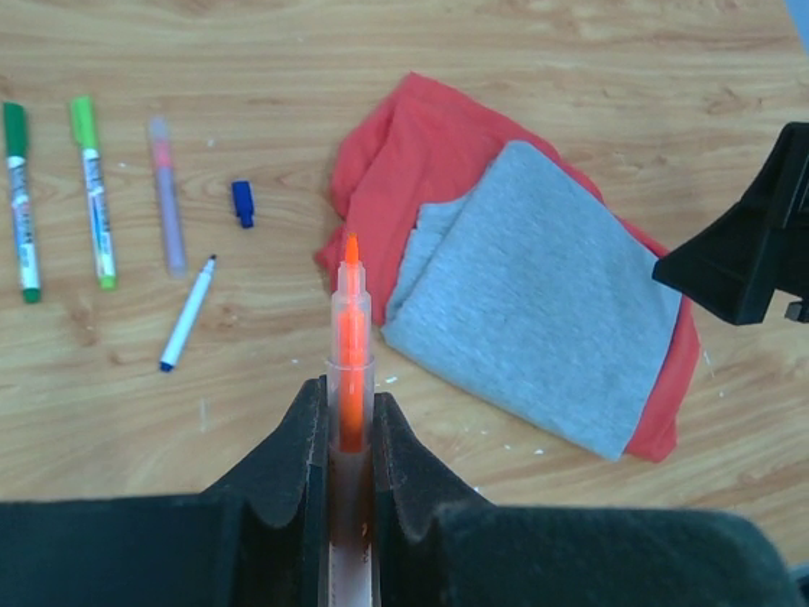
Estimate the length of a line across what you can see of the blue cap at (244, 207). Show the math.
Actual size ≈ 3.3 cm
Edges: (239, 181), (248, 227)
Size in pixels = sqrt((248 - 239)^2 + (227 - 181)^2) = 47 px
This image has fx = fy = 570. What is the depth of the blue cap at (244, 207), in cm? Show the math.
Depth = focal length * actual size / size in pixels = 570 * 3.3 / 47 = 40.0 cm
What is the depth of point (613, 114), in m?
0.53
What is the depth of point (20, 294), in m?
0.35
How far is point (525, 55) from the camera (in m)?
0.52
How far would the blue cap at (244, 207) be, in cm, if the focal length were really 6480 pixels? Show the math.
Depth = focal length * actual size / size in pixels = 6480 * 3.3 / 47 = 455.0 cm
